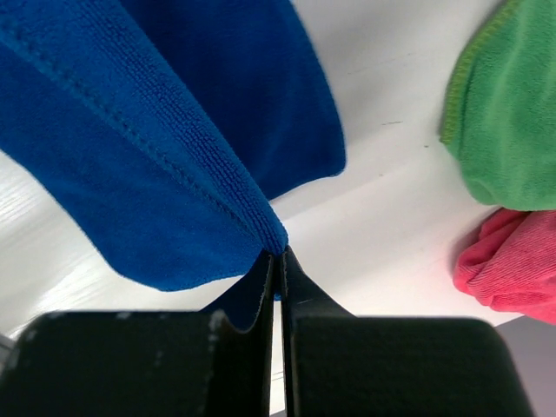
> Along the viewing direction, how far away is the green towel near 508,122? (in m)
0.175 m
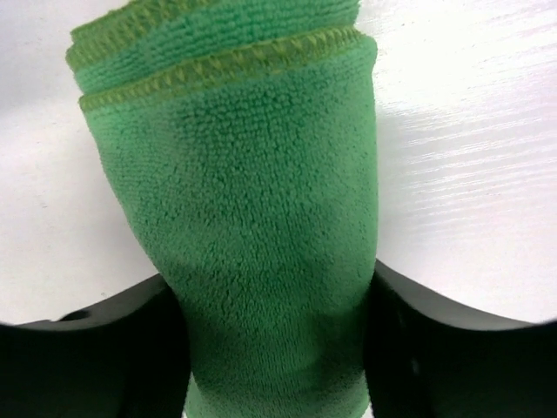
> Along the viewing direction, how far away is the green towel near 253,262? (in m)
0.082 m
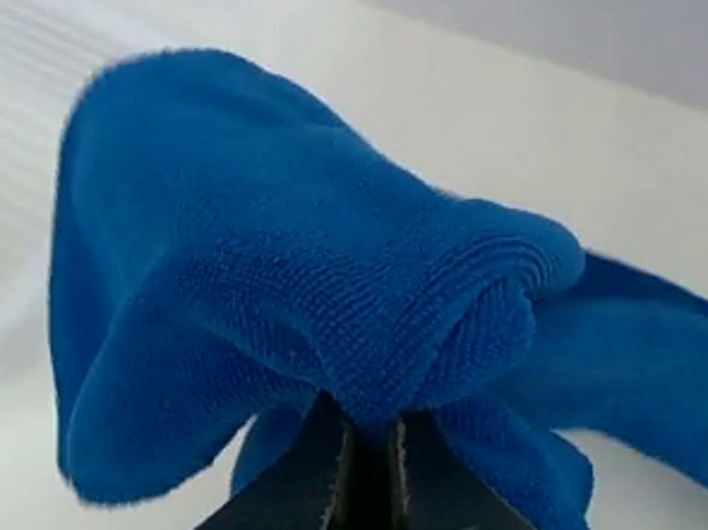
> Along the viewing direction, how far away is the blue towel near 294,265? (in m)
0.137 m
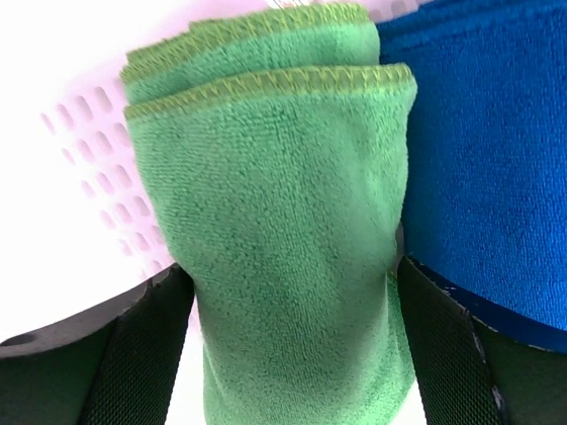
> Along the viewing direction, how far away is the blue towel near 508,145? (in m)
0.109 m
